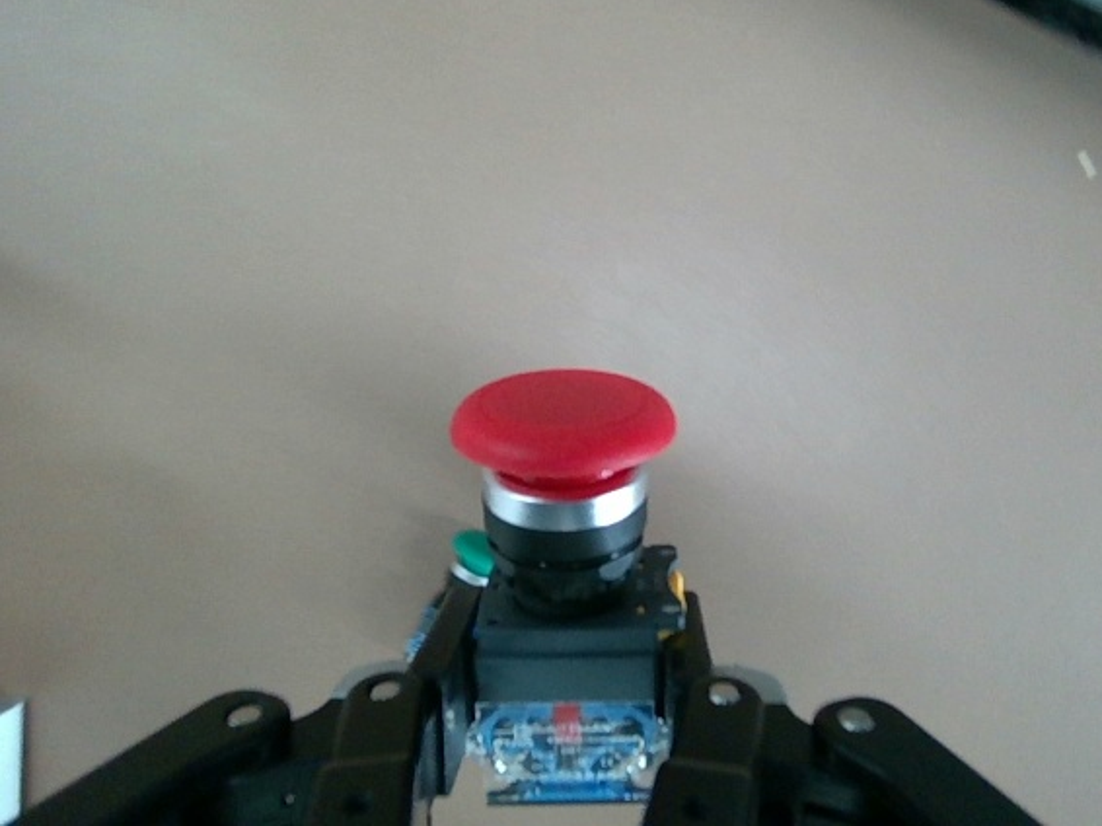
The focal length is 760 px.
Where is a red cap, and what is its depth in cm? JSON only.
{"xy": [559, 431], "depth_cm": 12.8}
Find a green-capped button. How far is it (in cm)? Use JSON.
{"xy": [464, 538], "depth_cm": 39.6}
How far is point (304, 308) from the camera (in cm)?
42.0
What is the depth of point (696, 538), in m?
0.416
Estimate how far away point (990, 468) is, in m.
0.412
